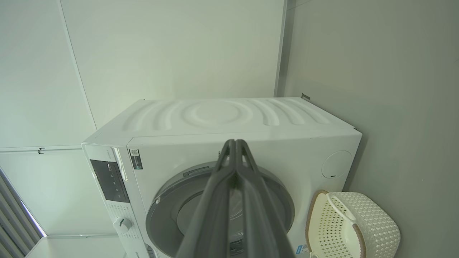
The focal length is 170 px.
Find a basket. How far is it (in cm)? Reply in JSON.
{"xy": [335, 238], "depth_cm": 62.5}
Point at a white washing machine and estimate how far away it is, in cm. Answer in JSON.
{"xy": [152, 151], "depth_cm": 48.3}
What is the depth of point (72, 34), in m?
0.850
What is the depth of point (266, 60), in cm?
102.0
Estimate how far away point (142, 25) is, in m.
0.878
